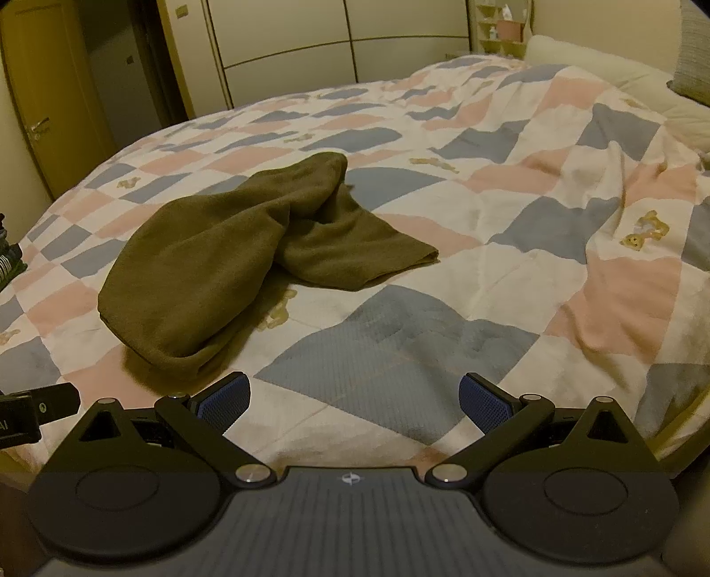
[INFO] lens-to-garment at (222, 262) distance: 27.7 centimeters
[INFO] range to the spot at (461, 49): 168.8 centimeters
